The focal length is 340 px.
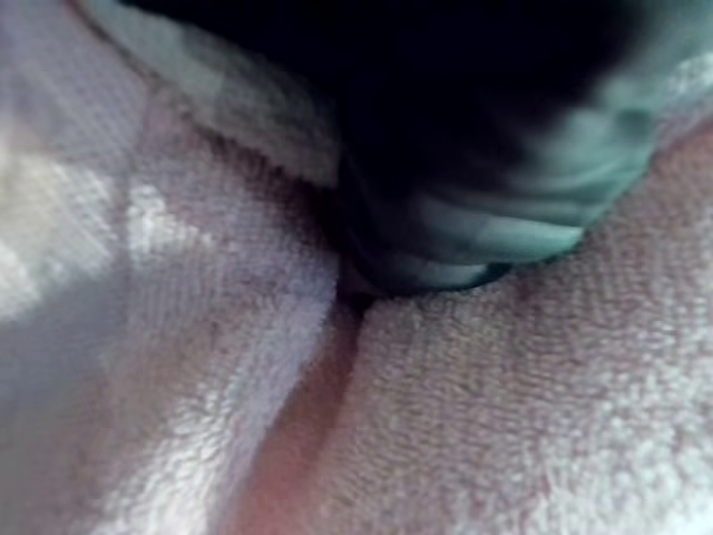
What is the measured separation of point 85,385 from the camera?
0.262 feet

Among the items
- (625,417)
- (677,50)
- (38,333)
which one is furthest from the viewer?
(38,333)

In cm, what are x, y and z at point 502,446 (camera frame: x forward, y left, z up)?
(6.5, -2.7, -3.2)

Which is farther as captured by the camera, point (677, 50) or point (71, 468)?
point (71, 468)

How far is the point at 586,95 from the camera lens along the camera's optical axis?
4.6 centimetres

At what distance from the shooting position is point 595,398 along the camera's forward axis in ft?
0.21

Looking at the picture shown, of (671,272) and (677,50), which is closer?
(677,50)

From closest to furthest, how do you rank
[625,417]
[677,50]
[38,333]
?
[677,50] < [625,417] < [38,333]

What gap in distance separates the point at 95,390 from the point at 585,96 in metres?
0.11

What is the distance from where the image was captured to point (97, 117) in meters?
0.08

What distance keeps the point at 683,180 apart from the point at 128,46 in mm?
118

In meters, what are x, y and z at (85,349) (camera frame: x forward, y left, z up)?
(0.080, 0.066, -0.016)

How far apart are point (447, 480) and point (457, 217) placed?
0.165 feet

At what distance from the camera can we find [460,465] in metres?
0.07

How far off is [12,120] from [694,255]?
0.15 metres

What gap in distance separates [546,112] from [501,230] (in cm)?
2.1

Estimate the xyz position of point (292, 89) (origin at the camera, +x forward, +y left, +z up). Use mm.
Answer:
(76, 16, 43)

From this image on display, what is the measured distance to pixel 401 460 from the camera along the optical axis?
0.221 ft

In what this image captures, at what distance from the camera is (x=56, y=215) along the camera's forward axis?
0.08 metres

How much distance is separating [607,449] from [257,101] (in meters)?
0.10

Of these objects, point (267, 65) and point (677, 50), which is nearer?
point (677, 50)

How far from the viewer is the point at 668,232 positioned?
0.07m

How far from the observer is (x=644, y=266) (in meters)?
0.07
